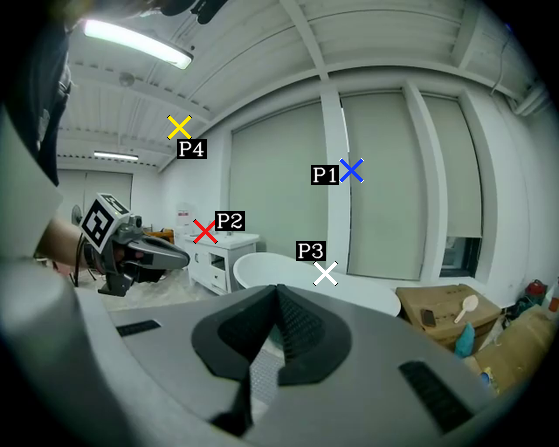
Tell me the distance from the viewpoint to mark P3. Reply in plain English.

That's 1.16 meters.

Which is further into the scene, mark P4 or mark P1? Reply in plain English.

Looks like mark P4.

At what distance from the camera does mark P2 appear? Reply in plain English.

Estimated at 2.17 meters.

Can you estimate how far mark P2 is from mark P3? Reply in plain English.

2.05 meters

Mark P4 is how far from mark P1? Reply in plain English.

Straight line: 3.23 meters.

